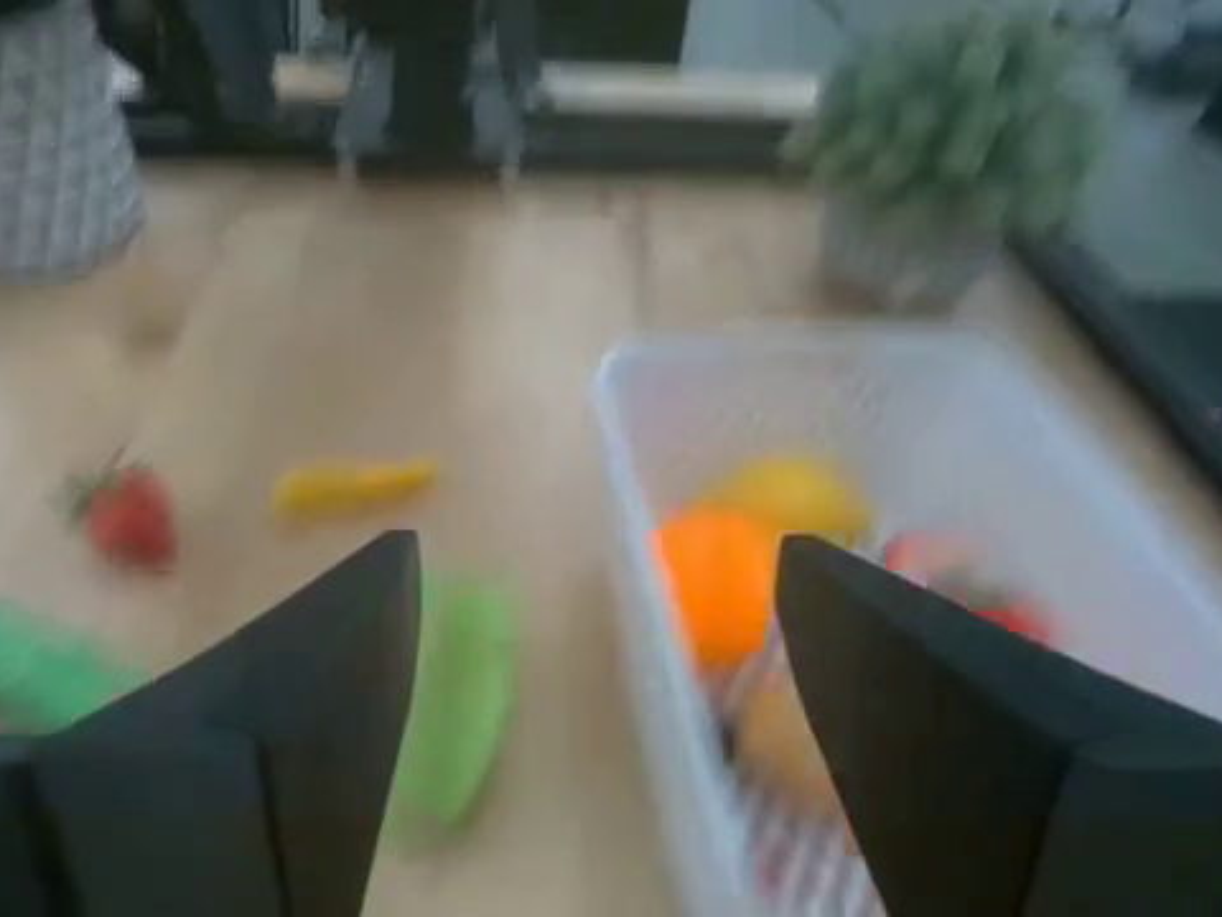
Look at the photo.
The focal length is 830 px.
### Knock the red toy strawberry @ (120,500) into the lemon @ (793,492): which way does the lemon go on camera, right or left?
right

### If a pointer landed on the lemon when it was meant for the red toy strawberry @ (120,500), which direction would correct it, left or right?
left

